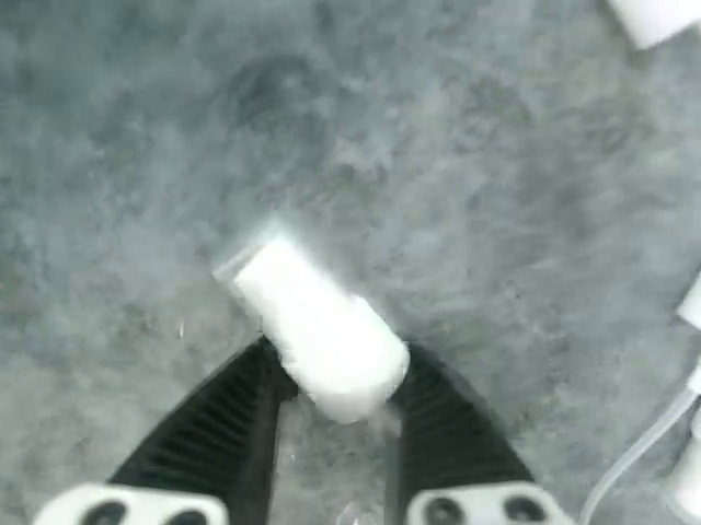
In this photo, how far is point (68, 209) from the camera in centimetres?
11.1

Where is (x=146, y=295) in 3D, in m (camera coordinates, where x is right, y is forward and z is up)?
(-0.048, 0.120, -0.009)

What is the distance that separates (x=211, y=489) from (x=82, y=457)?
0.070 metres

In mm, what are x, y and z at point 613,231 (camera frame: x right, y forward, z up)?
(70, 130, 7)

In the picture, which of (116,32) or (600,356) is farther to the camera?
(600,356)

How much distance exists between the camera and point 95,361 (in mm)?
123

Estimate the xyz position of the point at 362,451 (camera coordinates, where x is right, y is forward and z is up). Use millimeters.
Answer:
(4, 142, -55)

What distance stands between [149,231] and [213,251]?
15 mm

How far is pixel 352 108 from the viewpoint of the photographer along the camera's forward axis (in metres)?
0.112

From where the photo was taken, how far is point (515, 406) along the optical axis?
0.144 meters

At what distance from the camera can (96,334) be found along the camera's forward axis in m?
0.121

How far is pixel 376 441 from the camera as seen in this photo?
0.142m

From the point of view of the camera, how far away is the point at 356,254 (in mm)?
123

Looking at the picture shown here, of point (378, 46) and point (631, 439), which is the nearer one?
point (378, 46)

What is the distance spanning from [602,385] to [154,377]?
0.410ft

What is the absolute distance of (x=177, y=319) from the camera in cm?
12.3

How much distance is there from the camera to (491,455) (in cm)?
8.9

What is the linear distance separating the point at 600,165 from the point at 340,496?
11.6cm

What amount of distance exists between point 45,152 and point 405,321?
9.3 cm

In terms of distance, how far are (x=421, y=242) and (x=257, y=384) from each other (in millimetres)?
52
